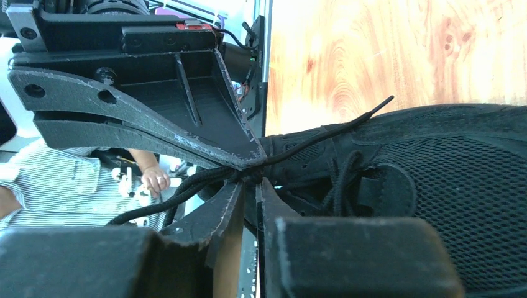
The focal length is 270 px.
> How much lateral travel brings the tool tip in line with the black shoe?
75 mm to the right
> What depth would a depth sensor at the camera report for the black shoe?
about 109 mm
